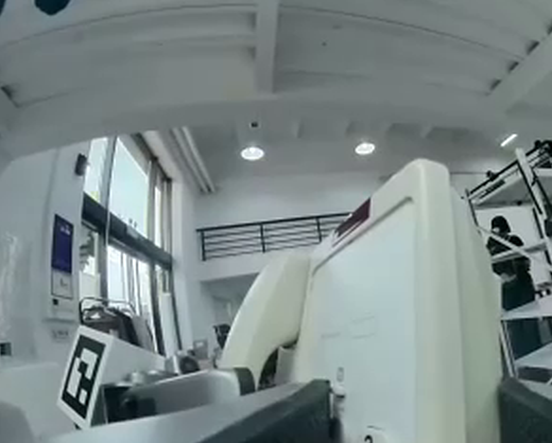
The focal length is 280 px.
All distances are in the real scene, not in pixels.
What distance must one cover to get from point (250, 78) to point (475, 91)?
1.86 meters

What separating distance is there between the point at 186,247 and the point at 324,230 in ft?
11.39

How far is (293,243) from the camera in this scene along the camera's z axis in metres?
7.81

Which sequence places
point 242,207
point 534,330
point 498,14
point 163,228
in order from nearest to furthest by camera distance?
point 498,14, point 534,330, point 163,228, point 242,207

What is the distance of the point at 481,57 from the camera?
1.61 meters

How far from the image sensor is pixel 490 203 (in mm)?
1647

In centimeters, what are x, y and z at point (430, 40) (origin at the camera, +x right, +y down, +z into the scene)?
(91.1, -126.3, 157.1)

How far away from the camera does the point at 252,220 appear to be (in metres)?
7.98

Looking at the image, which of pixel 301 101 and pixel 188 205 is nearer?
pixel 301 101

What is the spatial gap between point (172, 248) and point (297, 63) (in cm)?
557.8

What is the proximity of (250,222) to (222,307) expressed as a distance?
251.1 centimetres

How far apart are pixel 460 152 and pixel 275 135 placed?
495.0 cm

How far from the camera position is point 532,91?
181.3cm

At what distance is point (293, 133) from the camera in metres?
7.27

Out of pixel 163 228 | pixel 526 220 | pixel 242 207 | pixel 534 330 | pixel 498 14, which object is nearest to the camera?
pixel 498 14

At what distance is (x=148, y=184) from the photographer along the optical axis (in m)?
6.08

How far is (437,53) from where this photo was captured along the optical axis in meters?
1.66

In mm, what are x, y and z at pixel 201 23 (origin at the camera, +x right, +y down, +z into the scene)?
(-502, -1094, 1579)

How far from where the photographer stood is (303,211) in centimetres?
797.4

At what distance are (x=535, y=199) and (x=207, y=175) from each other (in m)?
7.35

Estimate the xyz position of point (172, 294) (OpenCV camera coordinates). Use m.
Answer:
(-2.226, 1.473, 6.344)

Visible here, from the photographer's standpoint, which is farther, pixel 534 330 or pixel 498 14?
pixel 534 330

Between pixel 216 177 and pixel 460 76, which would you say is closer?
pixel 460 76
